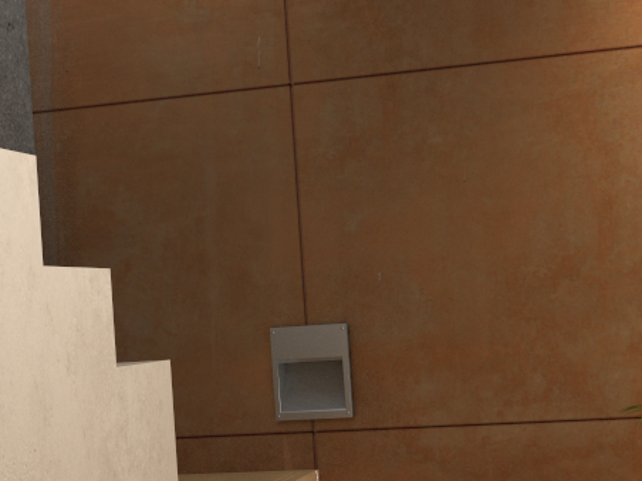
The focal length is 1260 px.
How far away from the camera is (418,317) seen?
3422mm

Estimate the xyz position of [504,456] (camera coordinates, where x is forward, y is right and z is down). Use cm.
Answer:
(334, 49, 58)

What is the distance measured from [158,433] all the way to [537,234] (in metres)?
1.32

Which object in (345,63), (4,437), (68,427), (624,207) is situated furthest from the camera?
(345,63)

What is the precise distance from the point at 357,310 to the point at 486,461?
0.54 metres

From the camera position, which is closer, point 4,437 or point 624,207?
point 4,437

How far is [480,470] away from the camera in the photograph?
3.36 metres

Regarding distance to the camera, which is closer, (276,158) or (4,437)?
(4,437)

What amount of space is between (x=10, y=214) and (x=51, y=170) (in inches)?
70.1

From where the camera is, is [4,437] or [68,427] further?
[68,427]

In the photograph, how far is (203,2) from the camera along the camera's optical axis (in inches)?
143

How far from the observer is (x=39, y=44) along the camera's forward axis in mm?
3764

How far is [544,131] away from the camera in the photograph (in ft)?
11.0

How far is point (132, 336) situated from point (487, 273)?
1045 millimetres

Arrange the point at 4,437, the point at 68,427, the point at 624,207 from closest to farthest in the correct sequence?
1. the point at 4,437
2. the point at 68,427
3. the point at 624,207

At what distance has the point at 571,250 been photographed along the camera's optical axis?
332cm

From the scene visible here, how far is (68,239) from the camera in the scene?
3715mm

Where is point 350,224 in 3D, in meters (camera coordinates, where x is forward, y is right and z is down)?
(3.48, 0.08, -0.04)

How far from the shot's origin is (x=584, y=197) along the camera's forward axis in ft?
10.9

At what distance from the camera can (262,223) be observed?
356 centimetres

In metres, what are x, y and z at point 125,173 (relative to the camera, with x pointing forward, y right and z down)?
(3.67, -0.56, -0.19)

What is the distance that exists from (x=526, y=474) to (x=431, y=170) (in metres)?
0.86

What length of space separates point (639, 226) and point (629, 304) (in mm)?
206
